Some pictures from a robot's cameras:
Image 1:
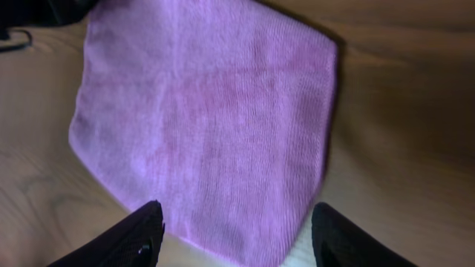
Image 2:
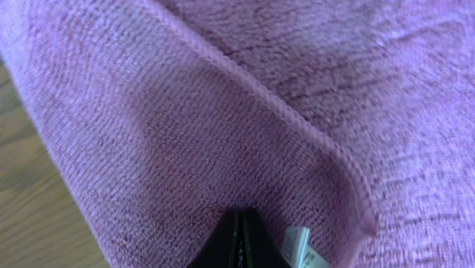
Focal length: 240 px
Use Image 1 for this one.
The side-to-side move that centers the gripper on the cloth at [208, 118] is 24 mm left.
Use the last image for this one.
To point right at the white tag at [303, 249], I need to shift 25 mm right and 8 mm down.
